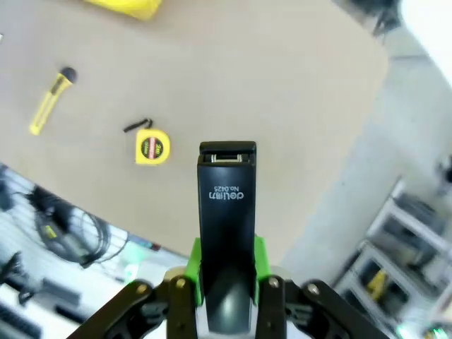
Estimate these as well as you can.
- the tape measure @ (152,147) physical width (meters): 0.059
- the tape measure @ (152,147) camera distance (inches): 16.4
